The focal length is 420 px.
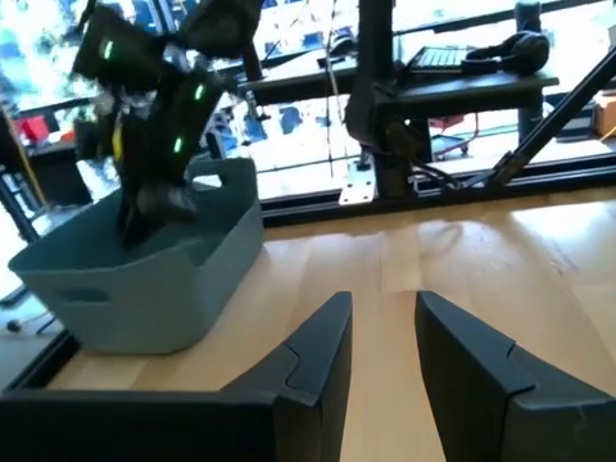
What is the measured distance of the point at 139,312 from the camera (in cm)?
40.5

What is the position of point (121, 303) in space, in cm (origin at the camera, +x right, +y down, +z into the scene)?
(-17.2, 6.7, 39.9)

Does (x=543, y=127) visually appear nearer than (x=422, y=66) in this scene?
Yes

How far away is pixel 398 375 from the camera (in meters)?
0.34

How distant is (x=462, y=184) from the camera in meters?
0.57

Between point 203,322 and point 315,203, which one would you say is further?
point 315,203

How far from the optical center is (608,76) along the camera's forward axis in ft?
1.52

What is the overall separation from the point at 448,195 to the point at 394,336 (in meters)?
0.27

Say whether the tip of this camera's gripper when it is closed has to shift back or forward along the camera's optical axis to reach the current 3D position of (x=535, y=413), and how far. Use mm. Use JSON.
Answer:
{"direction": "back", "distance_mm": 59}

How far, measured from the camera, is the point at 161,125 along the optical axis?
1.368 ft

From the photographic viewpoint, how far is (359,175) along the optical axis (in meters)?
0.69

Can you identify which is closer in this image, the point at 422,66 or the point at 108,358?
the point at 108,358

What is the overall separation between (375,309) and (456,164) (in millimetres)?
334

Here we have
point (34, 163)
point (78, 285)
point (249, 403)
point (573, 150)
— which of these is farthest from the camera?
point (34, 163)

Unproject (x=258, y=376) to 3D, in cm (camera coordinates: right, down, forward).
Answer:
(-0.7, 2.2, 6.3)

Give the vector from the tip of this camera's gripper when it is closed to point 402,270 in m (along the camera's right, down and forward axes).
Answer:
(0.089, 0.025, 0.361)

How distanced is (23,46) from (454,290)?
3662 mm

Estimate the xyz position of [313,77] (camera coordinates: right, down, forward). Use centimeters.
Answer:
(1.6, -37.5, 102.0)

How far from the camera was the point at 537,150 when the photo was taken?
0.53 m

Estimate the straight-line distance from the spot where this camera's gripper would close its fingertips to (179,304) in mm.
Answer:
333

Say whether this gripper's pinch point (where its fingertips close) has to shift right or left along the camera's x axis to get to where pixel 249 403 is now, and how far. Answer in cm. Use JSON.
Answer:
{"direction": "left", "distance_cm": 2.5}

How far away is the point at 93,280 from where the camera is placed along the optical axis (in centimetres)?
38.5

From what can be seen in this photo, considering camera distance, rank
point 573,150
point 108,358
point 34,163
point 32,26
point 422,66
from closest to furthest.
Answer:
point 108,358, point 573,150, point 422,66, point 34,163, point 32,26

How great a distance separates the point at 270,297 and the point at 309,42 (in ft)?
2.69

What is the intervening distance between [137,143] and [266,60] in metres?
0.80

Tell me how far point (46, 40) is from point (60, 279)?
3.50 metres

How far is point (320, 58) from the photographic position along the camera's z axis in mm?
1063
